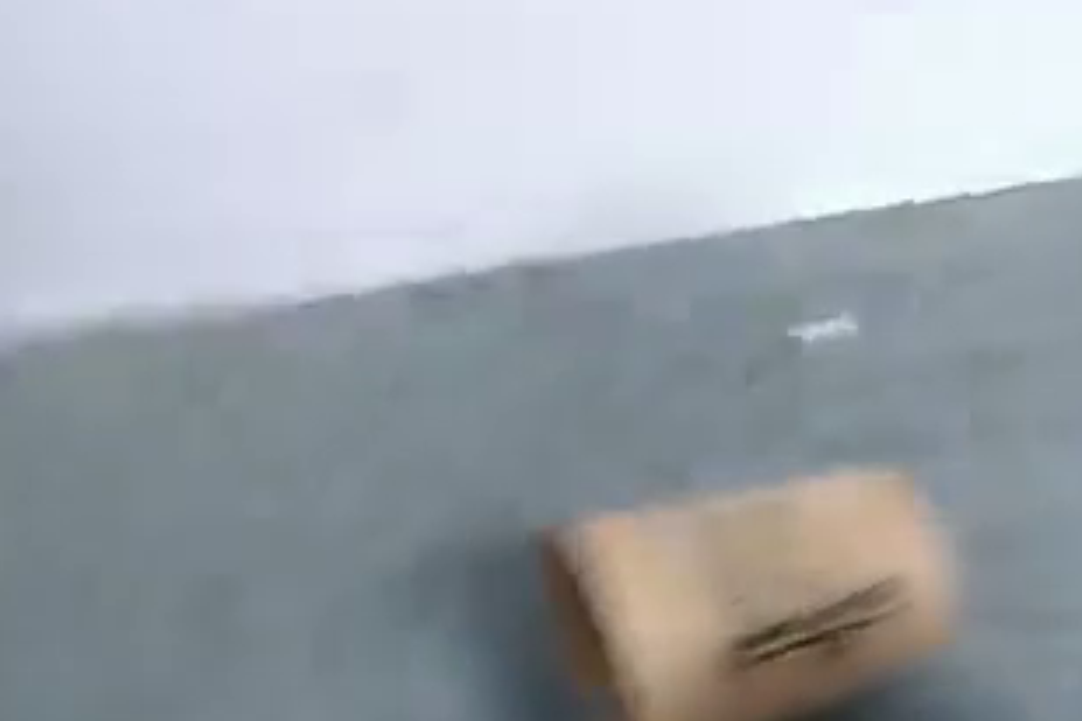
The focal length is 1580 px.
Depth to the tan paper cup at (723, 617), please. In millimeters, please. 370
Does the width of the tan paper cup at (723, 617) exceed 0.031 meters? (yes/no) Yes.
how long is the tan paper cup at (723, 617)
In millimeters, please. 105
